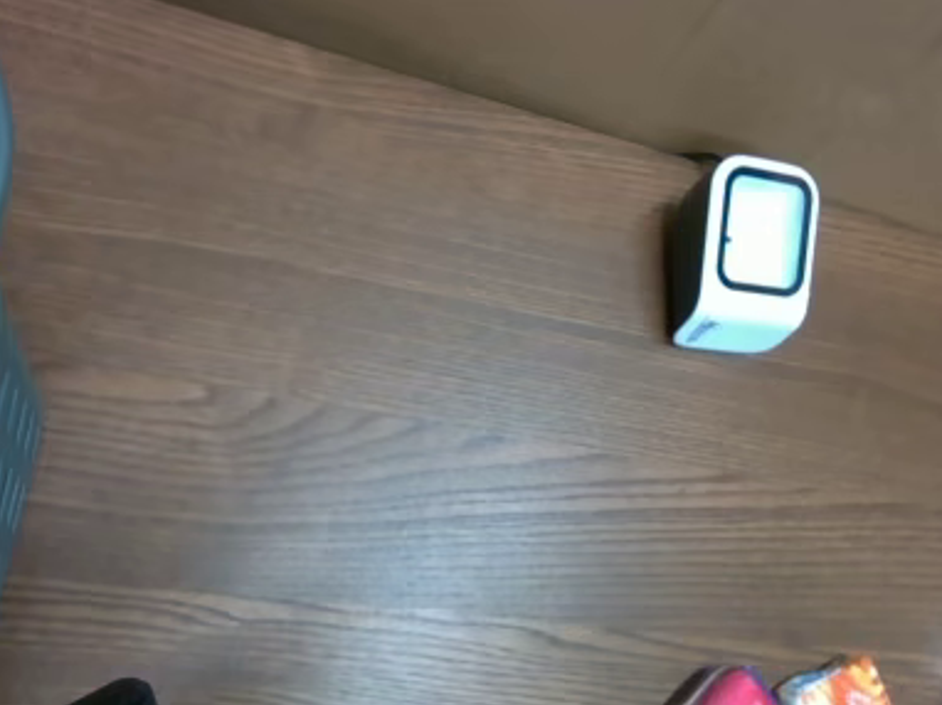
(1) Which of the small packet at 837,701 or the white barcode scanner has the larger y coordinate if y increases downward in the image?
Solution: the small packet
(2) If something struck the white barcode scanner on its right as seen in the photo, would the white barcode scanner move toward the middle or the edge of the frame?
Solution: the middle
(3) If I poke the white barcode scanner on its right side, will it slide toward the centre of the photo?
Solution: yes
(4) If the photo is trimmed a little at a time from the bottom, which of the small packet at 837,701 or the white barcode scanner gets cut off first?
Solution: the small packet
